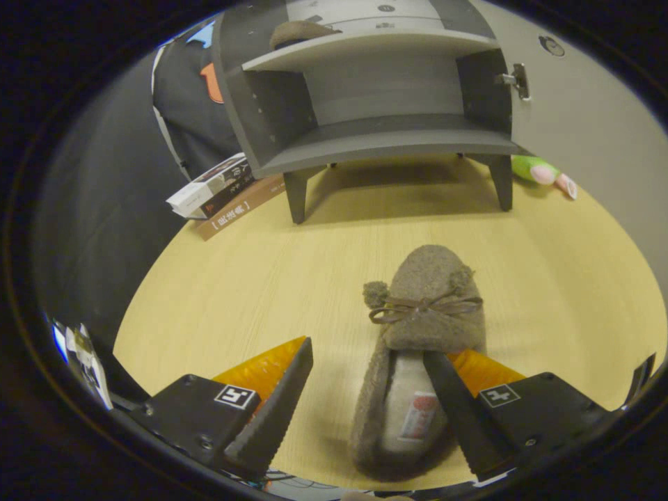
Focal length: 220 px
camera to the square black-and-white coded marker seen at 234,396 distance pls
Reply in plain English.
Depth: 6.3 cm.
How much deeper does the brown book seen at 240,209 sit in the image than the cabinet leg seen at 296,197? Reply in plain English.
12.0 cm, approximately.
depth check: pixel 266,196 vs pixel 249,104, which is farther
Reply in plain English.
Looks like pixel 266,196.
Find out if pixel 312,256 is farther than 10 cm from the camera
yes
what's the real distance the brown book seen at 240,209 to the cabinet leg seen at 296,197
Reply in plain English.
18.7 cm
how far away is pixel 268,344 from the camera in this shot
Reply in plain English.
Approximately 19.7 cm.
I want to know how far pixel 226,147 is from the camera. Reply in plain English.
Pixel 226,147 sits about 69.4 cm away.
